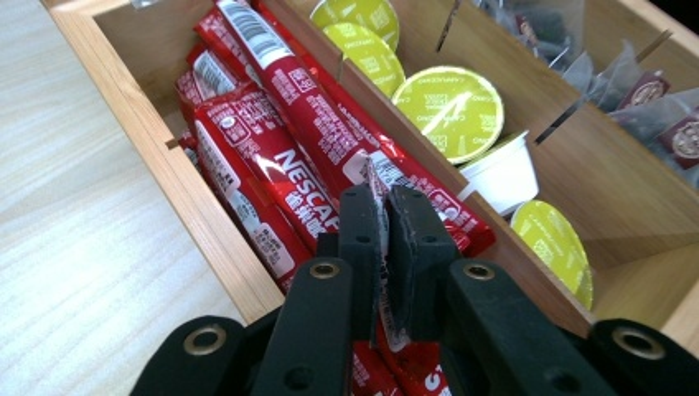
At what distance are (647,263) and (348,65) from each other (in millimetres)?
151

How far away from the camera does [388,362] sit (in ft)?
0.29

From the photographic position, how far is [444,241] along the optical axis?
77mm

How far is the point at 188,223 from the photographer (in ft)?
0.35

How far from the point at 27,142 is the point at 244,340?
212 millimetres

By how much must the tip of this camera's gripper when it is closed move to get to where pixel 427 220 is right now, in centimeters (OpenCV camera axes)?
(0.9, -0.2, -2.8)

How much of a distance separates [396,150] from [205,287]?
113mm

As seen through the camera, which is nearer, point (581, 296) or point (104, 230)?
point (581, 296)

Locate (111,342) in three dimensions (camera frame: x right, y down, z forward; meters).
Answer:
(-0.106, 0.064, 0.158)

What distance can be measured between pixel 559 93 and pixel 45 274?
24.6cm

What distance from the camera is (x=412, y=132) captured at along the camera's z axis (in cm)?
12.9

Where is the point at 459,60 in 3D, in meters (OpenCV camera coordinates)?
(0.056, -0.070, 0.181)

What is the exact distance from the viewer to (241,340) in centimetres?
6.0

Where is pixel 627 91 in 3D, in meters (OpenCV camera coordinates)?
(0.134, -0.052, 0.172)

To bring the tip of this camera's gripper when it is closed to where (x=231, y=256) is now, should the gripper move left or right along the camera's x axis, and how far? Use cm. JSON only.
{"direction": "left", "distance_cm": 4.4}

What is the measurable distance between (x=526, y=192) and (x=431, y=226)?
9.4 centimetres

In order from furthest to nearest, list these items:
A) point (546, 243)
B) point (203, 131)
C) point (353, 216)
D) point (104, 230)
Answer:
point (104, 230) > point (546, 243) > point (203, 131) > point (353, 216)

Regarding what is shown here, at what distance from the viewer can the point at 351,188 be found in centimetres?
9.9

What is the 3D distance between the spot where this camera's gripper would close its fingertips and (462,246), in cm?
3.0

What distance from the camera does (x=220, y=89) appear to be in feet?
0.52

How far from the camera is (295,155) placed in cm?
12.6

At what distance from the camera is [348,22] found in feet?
0.61

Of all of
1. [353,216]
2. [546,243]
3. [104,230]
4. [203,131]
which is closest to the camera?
[353,216]

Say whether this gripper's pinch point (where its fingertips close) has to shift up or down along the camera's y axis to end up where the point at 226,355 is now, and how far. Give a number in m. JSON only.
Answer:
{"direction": "down", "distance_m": 0.017}

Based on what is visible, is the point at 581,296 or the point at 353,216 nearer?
the point at 353,216

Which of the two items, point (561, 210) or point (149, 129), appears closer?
point (149, 129)

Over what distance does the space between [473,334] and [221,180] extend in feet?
0.28
